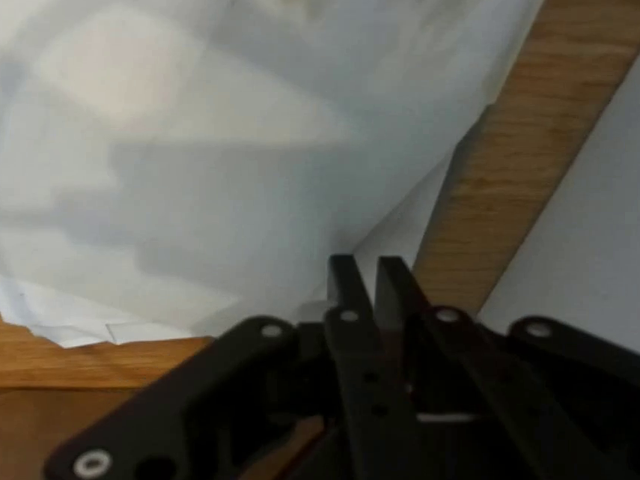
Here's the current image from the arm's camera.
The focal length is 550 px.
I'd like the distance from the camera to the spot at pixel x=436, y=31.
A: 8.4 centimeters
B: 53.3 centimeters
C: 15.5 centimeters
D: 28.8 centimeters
C
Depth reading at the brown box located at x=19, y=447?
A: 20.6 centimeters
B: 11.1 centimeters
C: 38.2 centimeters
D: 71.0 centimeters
A
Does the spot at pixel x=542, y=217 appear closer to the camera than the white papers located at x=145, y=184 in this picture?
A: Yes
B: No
B
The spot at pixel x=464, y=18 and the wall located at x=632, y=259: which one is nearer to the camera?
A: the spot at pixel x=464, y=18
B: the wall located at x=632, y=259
A
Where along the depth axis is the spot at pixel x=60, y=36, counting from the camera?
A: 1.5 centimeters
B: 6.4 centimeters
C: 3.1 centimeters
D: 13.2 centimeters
D
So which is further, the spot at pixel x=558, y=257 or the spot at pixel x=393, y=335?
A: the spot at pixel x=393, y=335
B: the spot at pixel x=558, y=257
B
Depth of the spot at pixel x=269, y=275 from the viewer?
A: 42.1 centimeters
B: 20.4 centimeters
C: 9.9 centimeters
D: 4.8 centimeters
B
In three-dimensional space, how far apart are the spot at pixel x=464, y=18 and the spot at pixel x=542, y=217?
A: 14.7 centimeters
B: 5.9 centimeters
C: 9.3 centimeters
C
